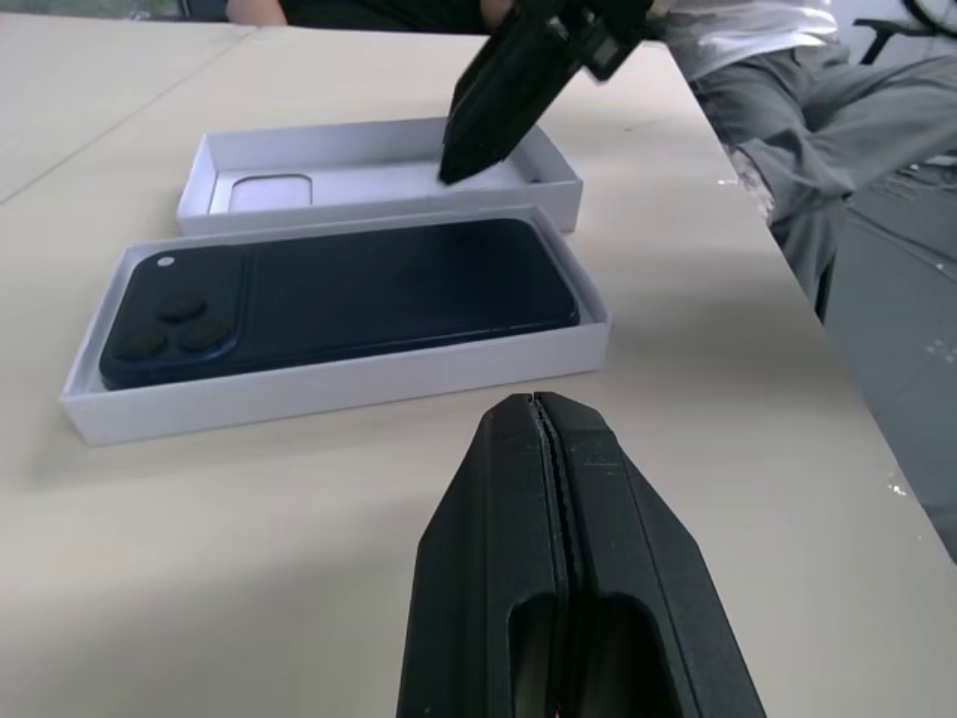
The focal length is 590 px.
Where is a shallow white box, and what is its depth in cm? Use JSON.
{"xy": [331, 172], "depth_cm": 32.4}
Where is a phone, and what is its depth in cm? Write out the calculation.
Position in the image: (220, 310)
Edge pixels: (112, 325), (554, 265)
Span in the image = √((554 − 112)² + (325 − 265)²) = 446 px
Real span ≈ 15.5 cm
Distance from the camera = focal length × real span / span in the image = 590 × 15.5 / 446 = 20.5 cm
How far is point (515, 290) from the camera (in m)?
0.214
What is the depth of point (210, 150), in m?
0.310
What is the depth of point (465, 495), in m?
0.071
